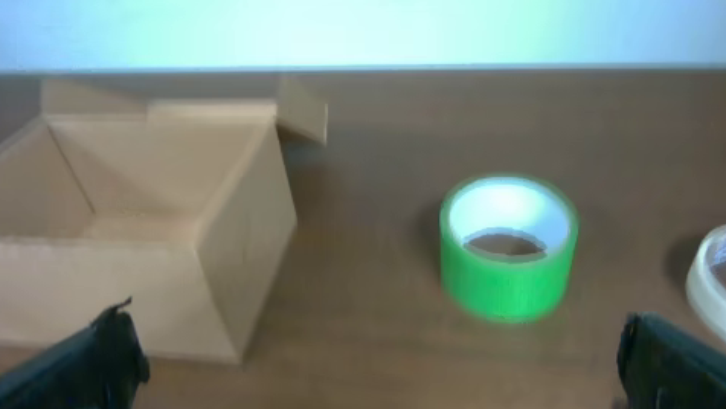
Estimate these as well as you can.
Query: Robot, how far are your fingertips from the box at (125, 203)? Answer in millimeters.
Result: 407 mm.
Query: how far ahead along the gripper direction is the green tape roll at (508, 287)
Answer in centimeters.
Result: 17.2 cm.
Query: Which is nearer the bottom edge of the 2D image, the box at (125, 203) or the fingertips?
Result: The fingertips.
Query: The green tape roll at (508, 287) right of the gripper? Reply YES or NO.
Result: YES.
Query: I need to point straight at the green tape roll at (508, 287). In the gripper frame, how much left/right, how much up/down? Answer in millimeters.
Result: Right 75 mm, then down 128 mm.
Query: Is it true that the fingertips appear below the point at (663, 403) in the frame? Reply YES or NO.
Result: NO.
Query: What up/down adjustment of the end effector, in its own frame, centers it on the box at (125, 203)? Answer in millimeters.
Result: Down 146 mm.
